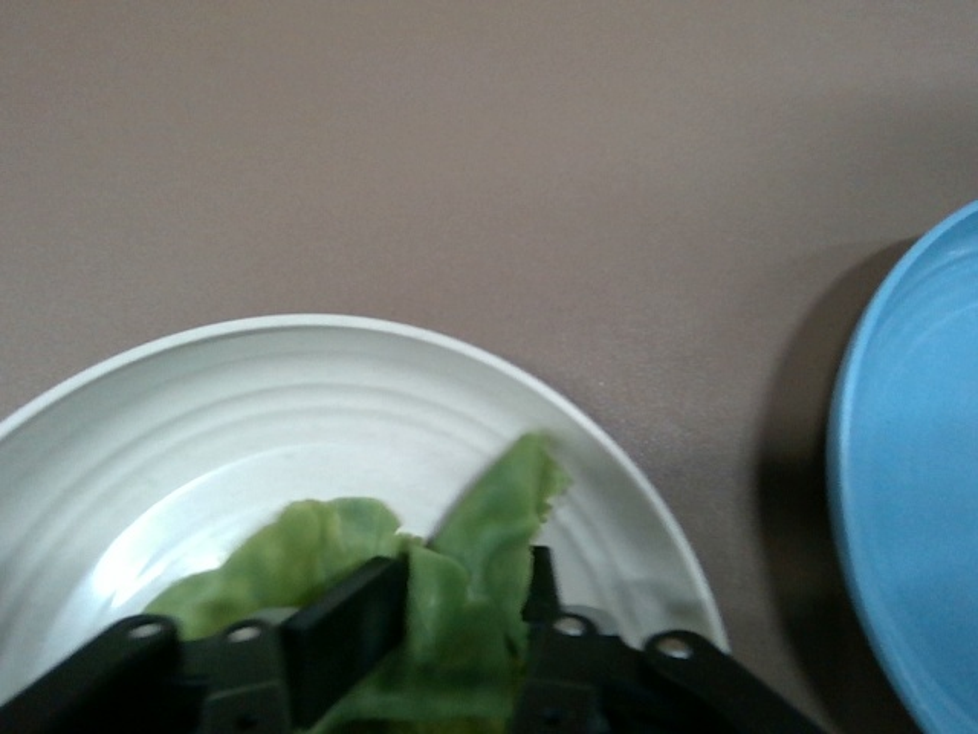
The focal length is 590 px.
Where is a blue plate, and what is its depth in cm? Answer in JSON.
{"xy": [905, 412], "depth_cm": 18.1}
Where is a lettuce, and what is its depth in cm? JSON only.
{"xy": [450, 681], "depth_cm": 13.4}
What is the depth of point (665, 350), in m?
0.180
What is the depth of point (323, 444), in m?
0.154
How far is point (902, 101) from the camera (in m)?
0.213
